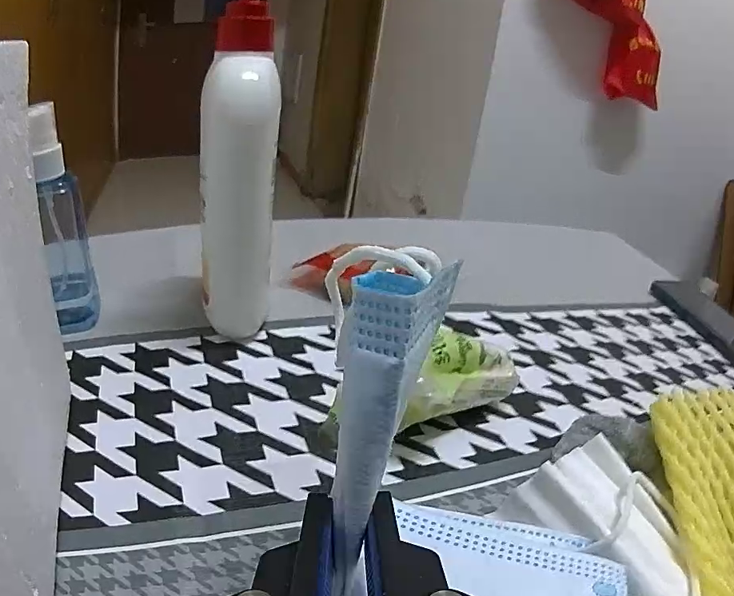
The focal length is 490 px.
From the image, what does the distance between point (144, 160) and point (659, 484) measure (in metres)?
3.772

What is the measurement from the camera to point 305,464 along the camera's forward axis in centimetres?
19.1

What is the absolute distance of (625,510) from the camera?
14.5 cm

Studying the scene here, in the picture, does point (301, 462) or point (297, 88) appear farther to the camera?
point (297, 88)

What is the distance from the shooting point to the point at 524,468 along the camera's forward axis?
0.205 m

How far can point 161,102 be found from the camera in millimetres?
3231

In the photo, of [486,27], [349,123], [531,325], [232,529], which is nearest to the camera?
[232,529]

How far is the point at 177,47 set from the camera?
3.064 meters

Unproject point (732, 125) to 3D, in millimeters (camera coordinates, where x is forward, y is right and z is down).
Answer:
(1561, 1522, -800)

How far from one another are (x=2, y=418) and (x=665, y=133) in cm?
191.0

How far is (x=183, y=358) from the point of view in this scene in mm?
241

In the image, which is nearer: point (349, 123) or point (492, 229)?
point (492, 229)

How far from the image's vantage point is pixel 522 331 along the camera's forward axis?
1.027 feet

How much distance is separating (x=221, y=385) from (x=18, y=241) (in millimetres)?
120

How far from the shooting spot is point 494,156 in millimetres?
1321

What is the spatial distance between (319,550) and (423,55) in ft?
5.527

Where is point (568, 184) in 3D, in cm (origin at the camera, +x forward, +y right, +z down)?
(144.8, 63.3, -37.8)

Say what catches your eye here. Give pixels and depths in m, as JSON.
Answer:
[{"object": "white pump bottle", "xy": [240, 176], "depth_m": 0.217}, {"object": "white face mask", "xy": [600, 487], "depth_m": 0.154}, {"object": "bench", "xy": [184, 567], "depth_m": 0.141}, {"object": "small blue spray bottle", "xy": [68, 240], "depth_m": 0.234}, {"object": "blue face mask", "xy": [380, 375], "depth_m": 0.091}]
